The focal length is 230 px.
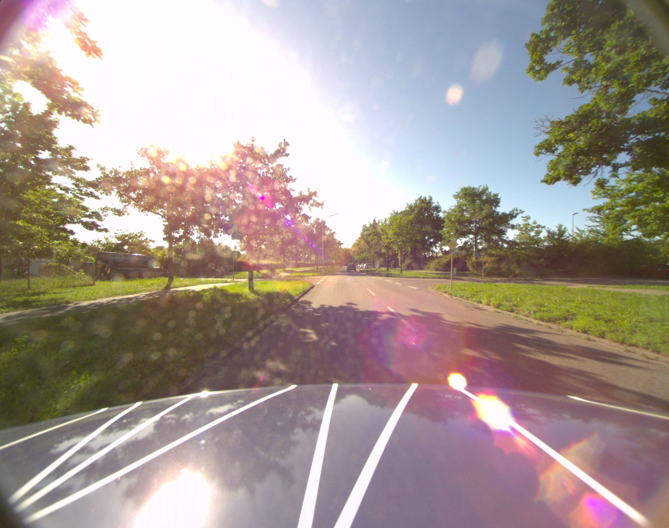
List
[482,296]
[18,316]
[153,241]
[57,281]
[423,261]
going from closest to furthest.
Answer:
[18,316] → [482,296] → [57,281] → [153,241] → [423,261]

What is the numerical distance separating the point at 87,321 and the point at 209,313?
275 cm

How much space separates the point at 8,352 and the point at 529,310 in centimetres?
1237

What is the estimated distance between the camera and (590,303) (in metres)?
9.02

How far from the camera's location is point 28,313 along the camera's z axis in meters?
7.13

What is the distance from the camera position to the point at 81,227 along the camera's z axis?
44.6 ft

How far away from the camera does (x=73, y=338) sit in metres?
4.99

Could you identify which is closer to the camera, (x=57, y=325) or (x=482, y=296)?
(x=57, y=325)

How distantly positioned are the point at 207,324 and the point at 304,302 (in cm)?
475

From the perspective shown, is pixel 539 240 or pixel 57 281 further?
pixel 539 240

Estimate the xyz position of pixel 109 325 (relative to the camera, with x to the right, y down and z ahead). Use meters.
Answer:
(-5.71, 1.48, 5.91)

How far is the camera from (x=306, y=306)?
9466 millimetres

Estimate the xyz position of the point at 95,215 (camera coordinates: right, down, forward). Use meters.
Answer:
(-14.27, -3.05, 13.95)

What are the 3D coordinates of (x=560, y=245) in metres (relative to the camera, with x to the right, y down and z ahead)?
(25.51, -2.45, 26.62)

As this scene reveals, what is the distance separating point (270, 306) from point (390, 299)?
17.3 feet

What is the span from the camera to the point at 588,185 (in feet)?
21.9

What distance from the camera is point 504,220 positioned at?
25.4 m

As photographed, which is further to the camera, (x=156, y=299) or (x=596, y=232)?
(x=596, y=232)

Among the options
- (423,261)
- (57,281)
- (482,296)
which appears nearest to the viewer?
(482,296)

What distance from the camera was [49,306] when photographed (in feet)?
26.4

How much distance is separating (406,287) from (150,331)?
14272 millimetres

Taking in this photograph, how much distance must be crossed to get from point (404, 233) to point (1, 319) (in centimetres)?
2937

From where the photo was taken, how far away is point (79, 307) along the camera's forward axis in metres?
8.25
